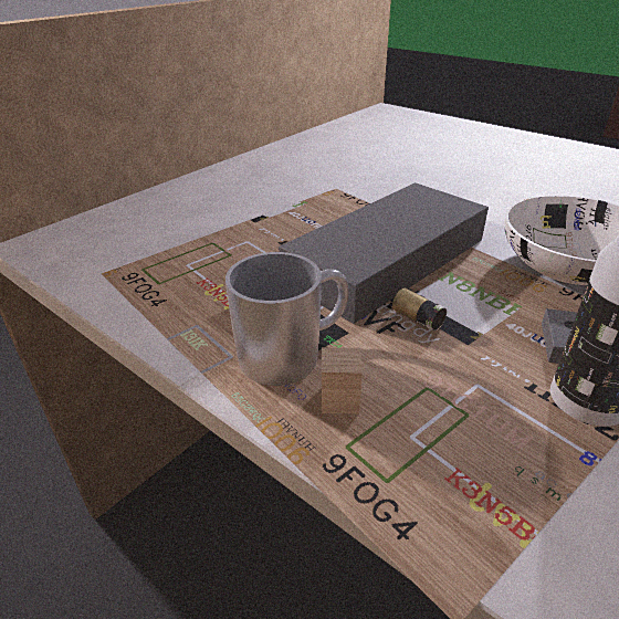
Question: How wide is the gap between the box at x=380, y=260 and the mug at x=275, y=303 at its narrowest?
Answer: 0.6 inches.

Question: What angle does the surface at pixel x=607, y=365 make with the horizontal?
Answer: 90 degrees.

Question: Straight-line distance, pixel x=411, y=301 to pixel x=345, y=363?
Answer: 5.6 inches.

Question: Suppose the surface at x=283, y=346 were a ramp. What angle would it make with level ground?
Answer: 88 degrees.

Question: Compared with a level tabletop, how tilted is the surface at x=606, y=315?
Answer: 90 degrees.

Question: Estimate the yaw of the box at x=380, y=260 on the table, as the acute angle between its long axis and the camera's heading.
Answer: 46 degrees.

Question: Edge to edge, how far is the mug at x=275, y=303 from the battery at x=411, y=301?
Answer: 2.5 inches.

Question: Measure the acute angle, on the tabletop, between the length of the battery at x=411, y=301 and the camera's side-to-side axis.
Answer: 46 degrees.

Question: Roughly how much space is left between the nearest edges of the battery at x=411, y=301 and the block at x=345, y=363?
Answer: 4.2 inches.

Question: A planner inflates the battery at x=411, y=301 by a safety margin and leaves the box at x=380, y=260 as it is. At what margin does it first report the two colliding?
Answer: 0.6 inches.

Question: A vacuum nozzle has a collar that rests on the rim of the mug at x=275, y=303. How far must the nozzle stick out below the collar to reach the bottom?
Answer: 3.4 inches.

